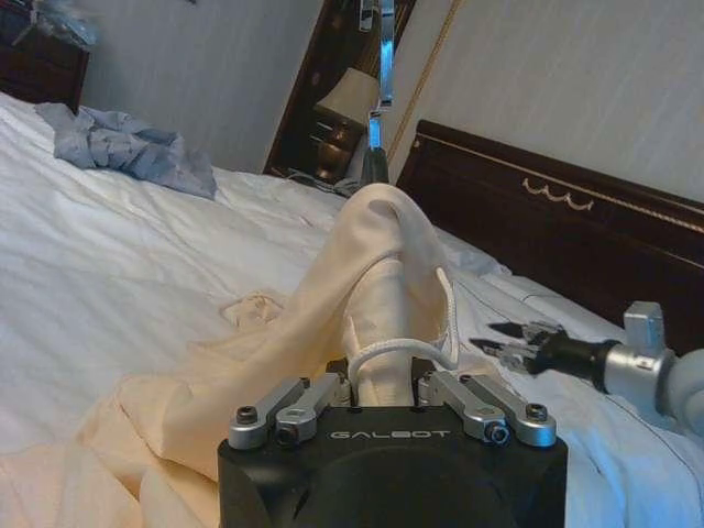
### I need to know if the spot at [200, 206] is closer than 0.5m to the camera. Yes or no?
No.

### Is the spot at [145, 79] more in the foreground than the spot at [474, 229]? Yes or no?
No.

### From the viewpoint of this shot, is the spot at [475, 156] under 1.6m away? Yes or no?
No.

